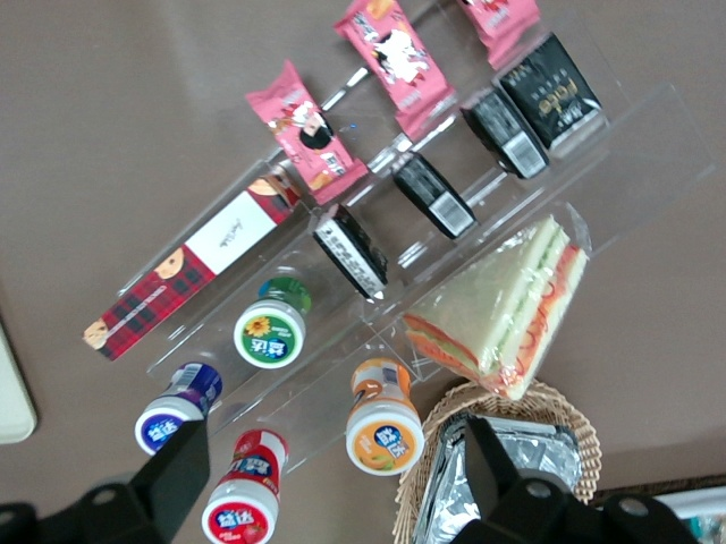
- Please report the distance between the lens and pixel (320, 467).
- 59.7 centimetres
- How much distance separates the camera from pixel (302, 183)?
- 45.5 centimetres
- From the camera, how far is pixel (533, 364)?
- 28.1 centimetres
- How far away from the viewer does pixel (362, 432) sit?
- 30.4 centimetres
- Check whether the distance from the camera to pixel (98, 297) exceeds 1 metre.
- no
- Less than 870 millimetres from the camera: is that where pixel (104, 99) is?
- yes
